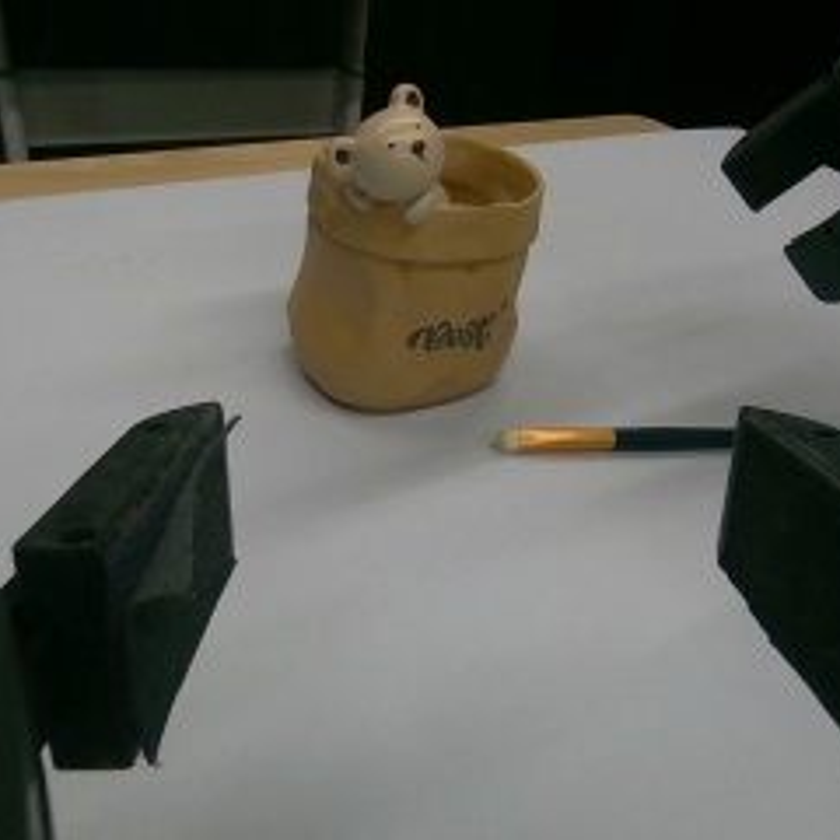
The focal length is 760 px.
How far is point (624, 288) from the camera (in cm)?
37.5
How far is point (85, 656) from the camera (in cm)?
7.0
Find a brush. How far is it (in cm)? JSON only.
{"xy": [638, 435], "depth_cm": 27.0}
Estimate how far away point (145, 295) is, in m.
0.31
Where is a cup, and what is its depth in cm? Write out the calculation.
Position in the image: (414, 278)
Edges: (307, 234), (521, 271)
Apparent size = √((521 - 307)² + (271 - 234)²) = 217 px
Actual size ≈ 7.3 cm
Depth = focal length × actual size / apparent size = 760 × 7.3 / 217 = 25.6 cm
